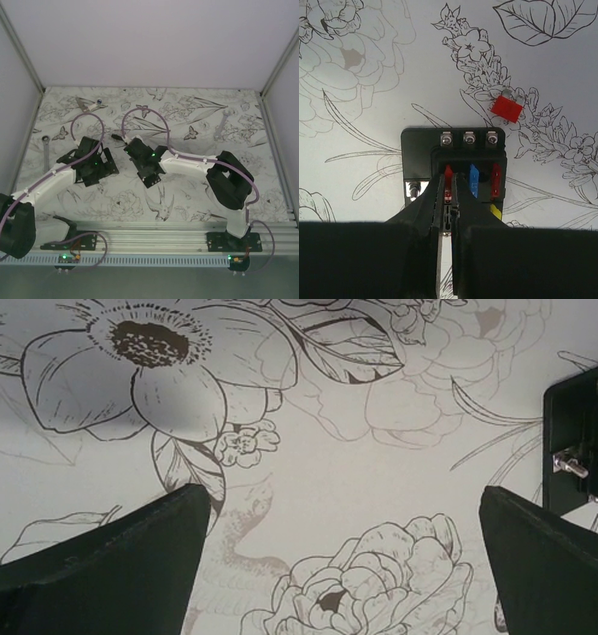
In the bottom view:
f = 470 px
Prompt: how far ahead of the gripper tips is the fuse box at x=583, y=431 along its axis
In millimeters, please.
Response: Still 73 mm.

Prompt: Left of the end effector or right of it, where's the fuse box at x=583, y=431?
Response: Pretty sure it's right.

